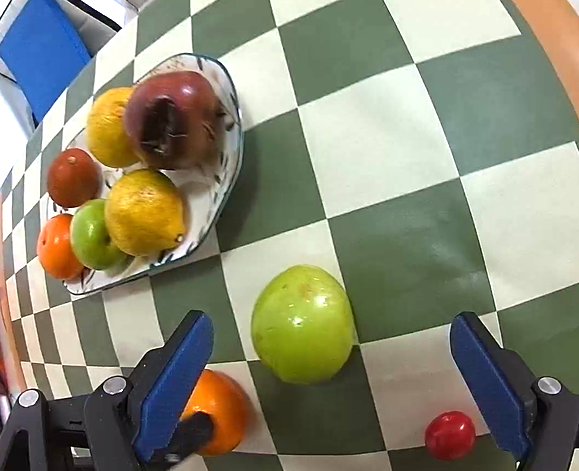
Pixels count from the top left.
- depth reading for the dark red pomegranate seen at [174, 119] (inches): 6.9
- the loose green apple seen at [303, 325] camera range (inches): 6.1
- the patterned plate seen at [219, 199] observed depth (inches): 8.1
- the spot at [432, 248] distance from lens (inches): 6.7
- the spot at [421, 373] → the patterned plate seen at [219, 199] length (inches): 6.2
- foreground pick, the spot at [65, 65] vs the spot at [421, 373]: spot at [421, 373]
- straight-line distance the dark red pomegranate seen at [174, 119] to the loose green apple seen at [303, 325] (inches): 5.1
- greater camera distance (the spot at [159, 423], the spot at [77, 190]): spot at [77, 190]
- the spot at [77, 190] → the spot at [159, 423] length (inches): 10.5
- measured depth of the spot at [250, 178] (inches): 8.8
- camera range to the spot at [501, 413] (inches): 2.6
